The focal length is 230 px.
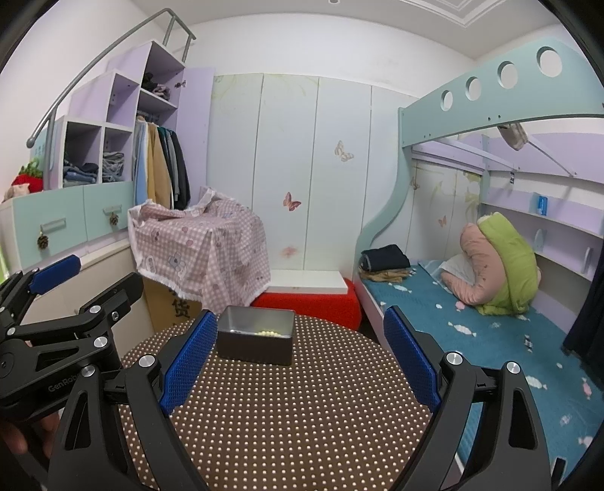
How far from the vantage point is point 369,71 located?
1340mm

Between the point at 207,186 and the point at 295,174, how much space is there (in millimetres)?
611

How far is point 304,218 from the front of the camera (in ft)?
5.45

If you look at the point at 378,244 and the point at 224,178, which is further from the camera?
the point at 378,244

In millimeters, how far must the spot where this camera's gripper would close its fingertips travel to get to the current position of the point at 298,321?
438

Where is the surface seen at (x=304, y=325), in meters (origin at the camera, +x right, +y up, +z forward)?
(0.019, -0.174, 0.528)

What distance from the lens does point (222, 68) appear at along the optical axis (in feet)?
4.28

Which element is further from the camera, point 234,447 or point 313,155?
point 313,155

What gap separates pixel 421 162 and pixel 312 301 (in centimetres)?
132.5

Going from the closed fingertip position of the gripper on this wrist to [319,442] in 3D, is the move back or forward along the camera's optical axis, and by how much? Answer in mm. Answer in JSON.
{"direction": "forward", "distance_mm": 108}

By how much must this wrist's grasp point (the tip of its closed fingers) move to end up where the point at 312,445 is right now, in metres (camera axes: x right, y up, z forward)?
(0.020, -0.224, 0.102)

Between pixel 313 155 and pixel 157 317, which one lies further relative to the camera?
pixel 313 155

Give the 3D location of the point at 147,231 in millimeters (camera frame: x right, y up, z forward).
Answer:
(-679, 88, 907)

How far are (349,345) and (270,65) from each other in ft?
5.99

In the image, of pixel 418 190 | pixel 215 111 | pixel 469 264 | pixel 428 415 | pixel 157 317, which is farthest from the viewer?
pixel 418 190

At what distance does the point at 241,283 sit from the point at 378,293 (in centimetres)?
79.9

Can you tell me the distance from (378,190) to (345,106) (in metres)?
0.68

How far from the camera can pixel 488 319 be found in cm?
95.2

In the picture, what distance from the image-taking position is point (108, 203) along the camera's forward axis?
0.81 metres

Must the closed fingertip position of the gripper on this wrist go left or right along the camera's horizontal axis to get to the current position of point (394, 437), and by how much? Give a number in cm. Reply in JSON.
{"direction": "right", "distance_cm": 13.8}

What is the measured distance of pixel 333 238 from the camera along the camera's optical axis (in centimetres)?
170.7

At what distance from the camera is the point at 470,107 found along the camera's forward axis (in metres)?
0.66

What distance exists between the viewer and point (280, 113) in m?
1.44

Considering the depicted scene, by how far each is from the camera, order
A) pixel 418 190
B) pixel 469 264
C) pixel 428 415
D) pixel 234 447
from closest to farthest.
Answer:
pixel 234 447, pixel 428 415, pixel 469 264, pixel 418 190

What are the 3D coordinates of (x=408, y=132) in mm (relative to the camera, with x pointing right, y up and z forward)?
(770, 819, 1330)

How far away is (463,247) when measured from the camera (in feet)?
4.32

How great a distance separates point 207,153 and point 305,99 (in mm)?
802
